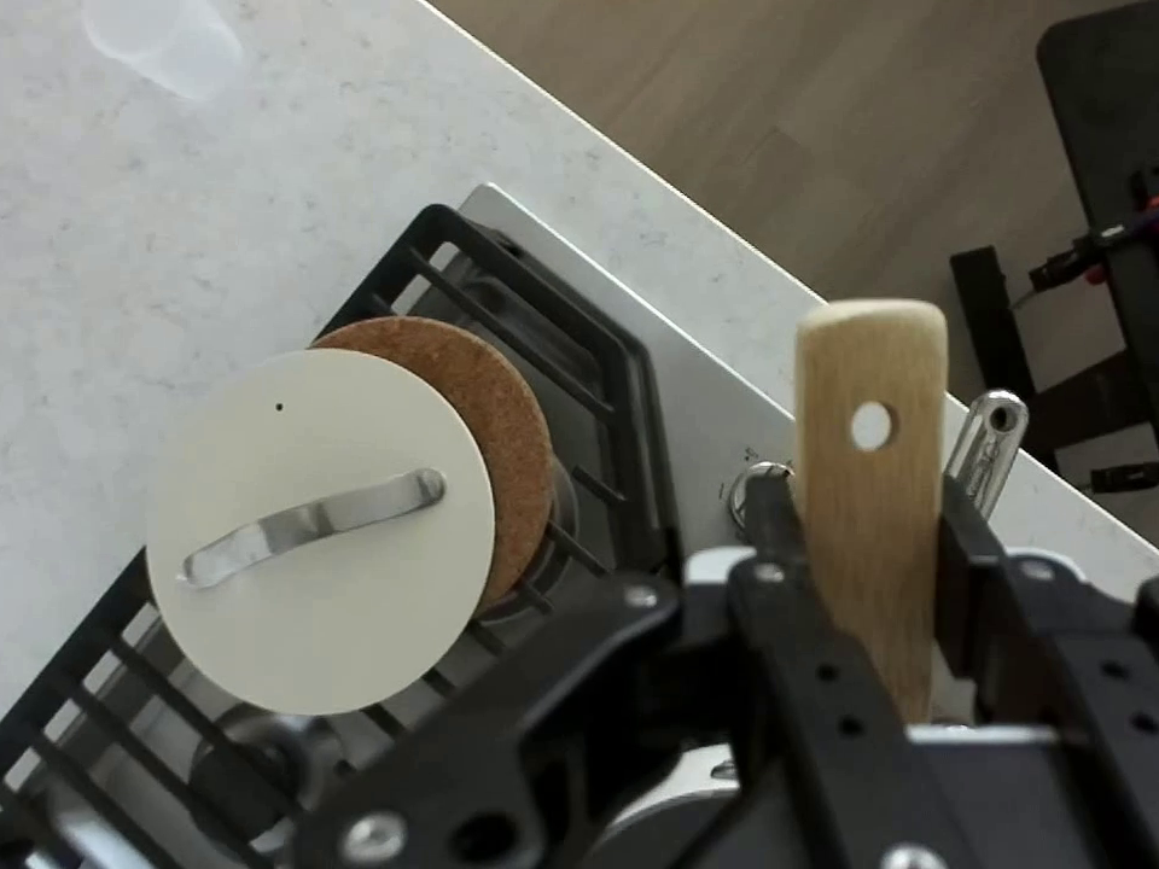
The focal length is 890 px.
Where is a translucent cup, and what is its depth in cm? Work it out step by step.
Position in the image: (167, 38)
Edge pixels: (98, 50), (242, 50)
Apparent size = 242 - 98 = 144 px
Physical size ≈ 10.0 cm
Distance from the camera = focal length × physical size / apparent size = 890 × 10.0 / 144 = 61.8 cm
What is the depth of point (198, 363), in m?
0.571
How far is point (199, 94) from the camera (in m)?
0.593
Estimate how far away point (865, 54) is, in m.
1.559
